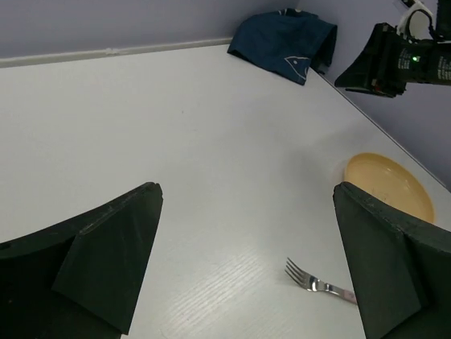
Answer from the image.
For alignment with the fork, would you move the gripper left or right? Right.
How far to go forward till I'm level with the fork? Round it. 6 centimetres.
